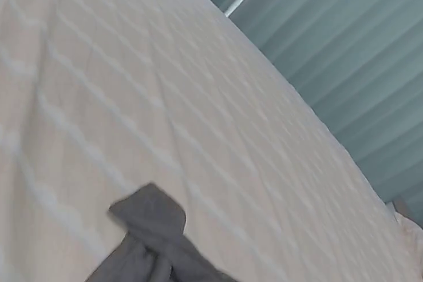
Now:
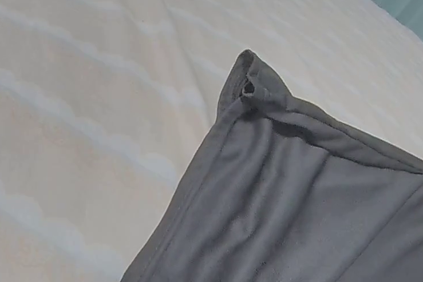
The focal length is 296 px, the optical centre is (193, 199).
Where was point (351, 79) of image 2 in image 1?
[245, 220]
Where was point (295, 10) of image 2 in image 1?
[214, 123]
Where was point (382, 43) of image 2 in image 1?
[307, 167]
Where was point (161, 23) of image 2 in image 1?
[15, 128]
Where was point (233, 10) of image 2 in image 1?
[129, 117]
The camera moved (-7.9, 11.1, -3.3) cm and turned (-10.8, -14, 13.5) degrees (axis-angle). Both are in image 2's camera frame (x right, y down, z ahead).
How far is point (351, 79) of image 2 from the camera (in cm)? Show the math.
In image 1: (245, 220)
Lens distortion: too large to triangulate
Depth ≈ 40.4 cm
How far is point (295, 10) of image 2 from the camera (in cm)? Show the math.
In image 1: (214, 123)
Lens distortion: too large to triangulate
Depth ≈ 47.2 cm
